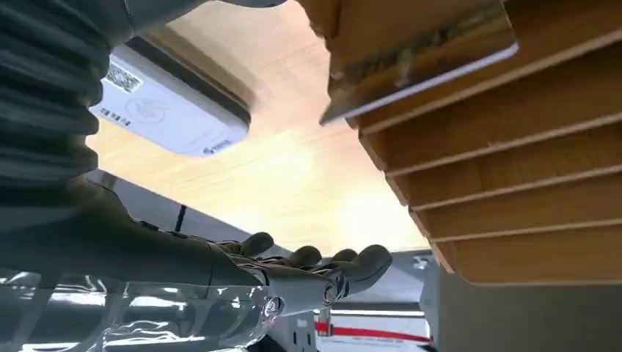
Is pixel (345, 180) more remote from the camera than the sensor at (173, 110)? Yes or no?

Yes.

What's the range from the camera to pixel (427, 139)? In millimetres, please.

It's 146 mm away.

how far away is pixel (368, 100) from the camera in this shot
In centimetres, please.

9.1 cm from the camera.

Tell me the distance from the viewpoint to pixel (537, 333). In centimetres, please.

Depth: 25.2 cm.

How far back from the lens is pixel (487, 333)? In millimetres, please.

Roughly 269 mm.

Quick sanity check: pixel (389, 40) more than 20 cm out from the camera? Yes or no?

No.

